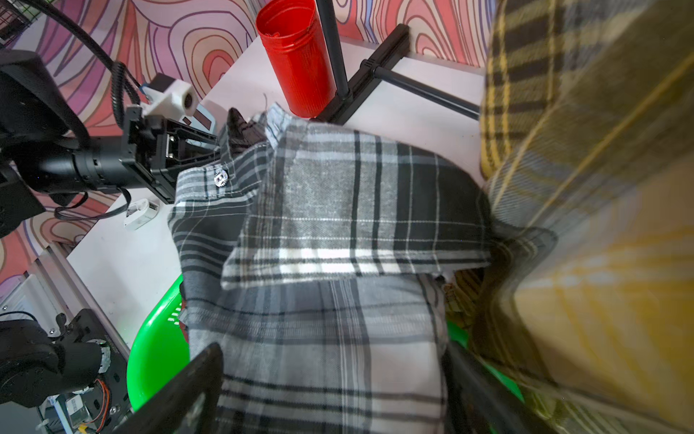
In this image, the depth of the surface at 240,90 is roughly 59cm.
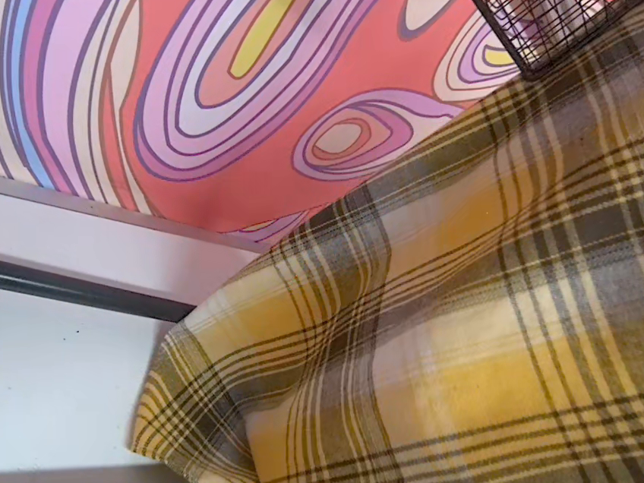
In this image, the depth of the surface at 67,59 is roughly 41cm.
